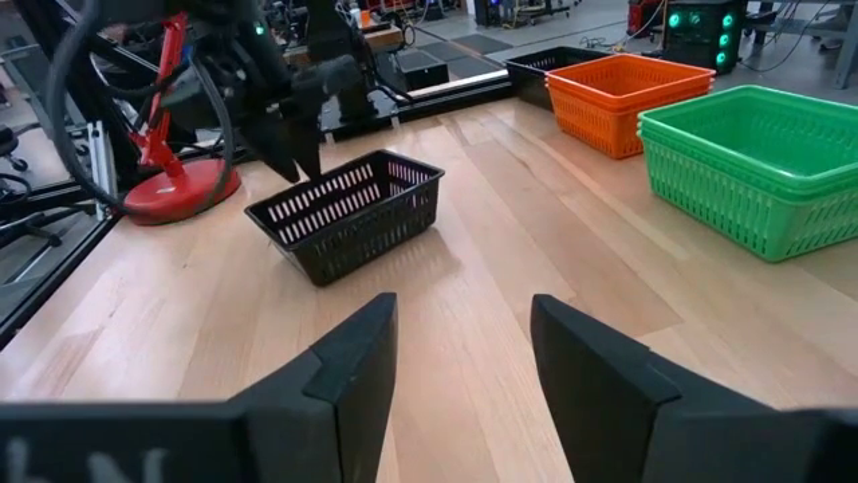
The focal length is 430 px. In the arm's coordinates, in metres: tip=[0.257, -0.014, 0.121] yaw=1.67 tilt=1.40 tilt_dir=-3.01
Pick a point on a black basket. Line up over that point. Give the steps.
Black basket: pixel (362, 227)
Going straight down, the gripper lands: below the image
Offset right in the image ~ -0.082 m
Offset up in the image ~ 0.220 m
Image right, in the arm's axes = (cos(yaw), sin(yaw)) = (cos(1.67), sin(1.67)) = (-0.099, 0.995)
Image up, in the arm's axes = (-sin(yaw), cos(yaw)) = (-0.995, -0.099)
Move = offset right * image right + offset up * image up = -0.082 * (-0.099, 0.995) + 0.220 * (-0.995, -0.099) = (-0.211, -0.103) m
New position = tip + move = (0.257, -0.014) + (-0.211, -0.103) = (0.046, -0.117) m
Distance to move = sqrt((-0.211)**2 + (-0.103)**2) = 0.235 m
Already lined up (within 0.02 m)? 0.235 >= 0.02, so no
